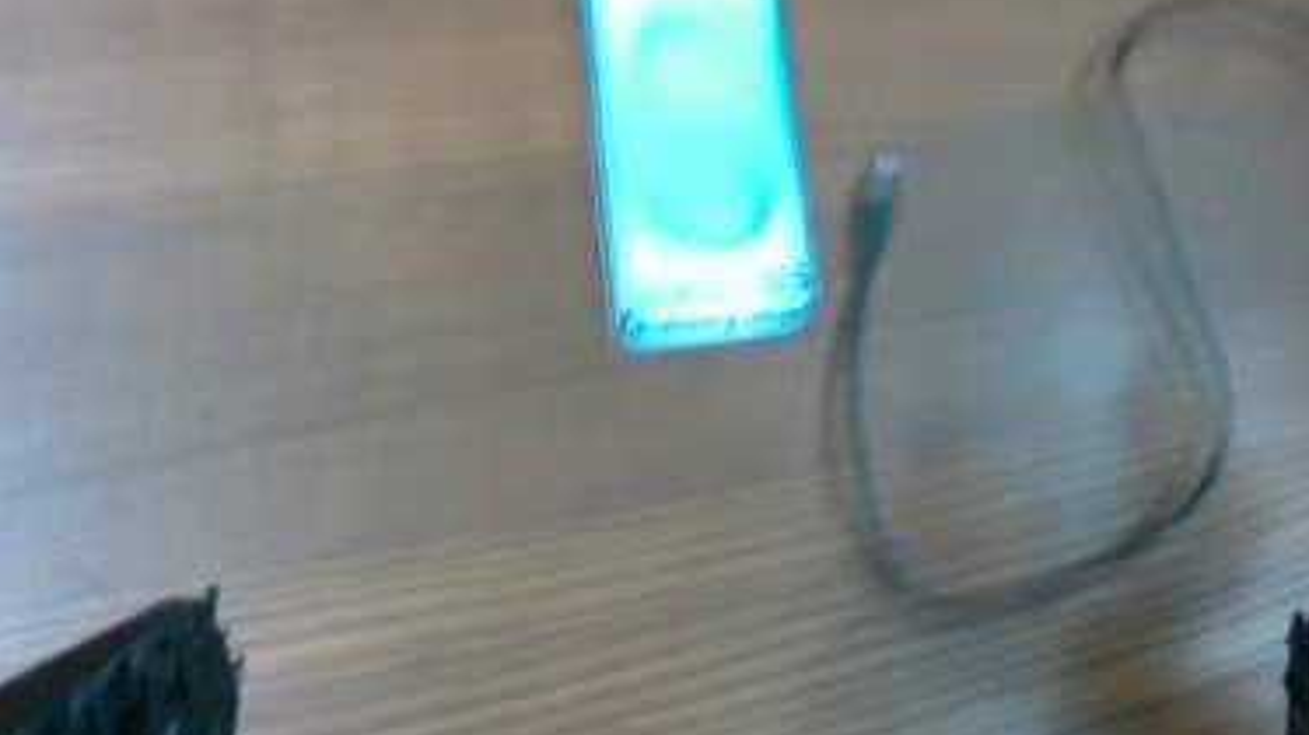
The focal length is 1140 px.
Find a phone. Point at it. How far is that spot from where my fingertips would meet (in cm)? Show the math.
Where the fingertips would meet: at (770, 671), depth ≈ 9.5 cm
Phone: at (698, 148), depth ≈ 40.4 cm
Ahead = object depth − fingertip depth = 40.4 − 9.5 = 30.9 cm
Right of the fingertips ≈ -2.9 cm
Down from the fingertips ≈ -7.7 cm
Straight-line distance = √(ahead² + right² + down²) = √(30.9² + (-2.9)² + (-7.7)²) = 32.0 cm
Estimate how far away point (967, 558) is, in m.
0.427
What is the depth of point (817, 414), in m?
0.413
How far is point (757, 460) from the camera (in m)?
0.404
